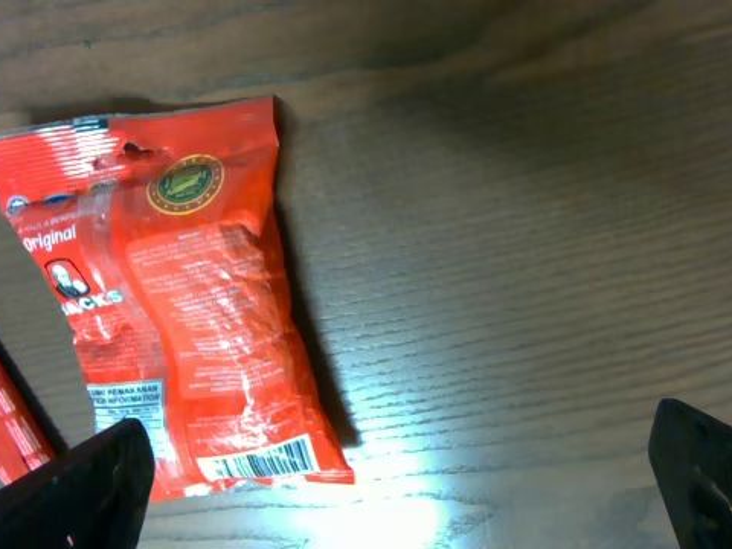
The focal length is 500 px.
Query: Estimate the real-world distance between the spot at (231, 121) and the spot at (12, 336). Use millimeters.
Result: Roughly 141 mm in a straight line.
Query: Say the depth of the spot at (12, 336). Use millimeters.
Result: 228 mm, roughly.
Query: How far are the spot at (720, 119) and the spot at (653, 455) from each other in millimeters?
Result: The distance is about 159 mm.
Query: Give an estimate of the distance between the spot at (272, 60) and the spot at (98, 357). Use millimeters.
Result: roughly 138 mm
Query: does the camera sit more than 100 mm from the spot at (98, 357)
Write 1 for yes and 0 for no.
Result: 1
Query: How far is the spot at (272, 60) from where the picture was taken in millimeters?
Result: It's about 201 mm away.
